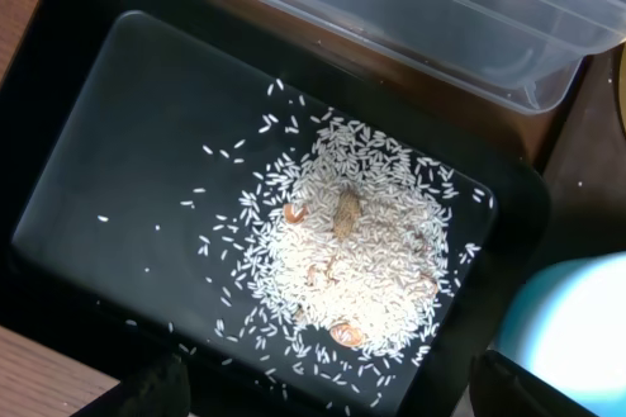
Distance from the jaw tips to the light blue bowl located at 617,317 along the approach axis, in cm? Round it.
Approx. 10 centimeters.
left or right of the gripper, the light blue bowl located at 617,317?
The answer is right.
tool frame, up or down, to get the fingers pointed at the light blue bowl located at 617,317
You'd move down.
